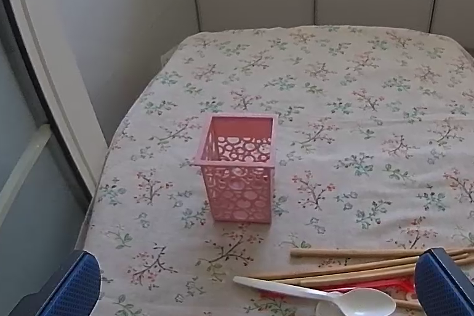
**Question:** Using the usual image convention with the origin at the top-left corner, which has a greater row index: the white spoon near x=361, y=303 or the wooden chopstick near x=295, y=251?
**Answer:** the white spoon

**Question:** Sorting the white spoon near x=361, y=303 and the wooden chopstick near x=295, y=251 by pixel row counted from the top, smallest first, which ends up first in the list: the wooden chopstick near x=295, y=251 or the white spoon near x=361, y=303?
**Answer:** the wooden chopstick

**Question:** If the white spoon near x=361, y=303 were pushed sideways toward the image's middle, would it go right or left?
**Answer:** left

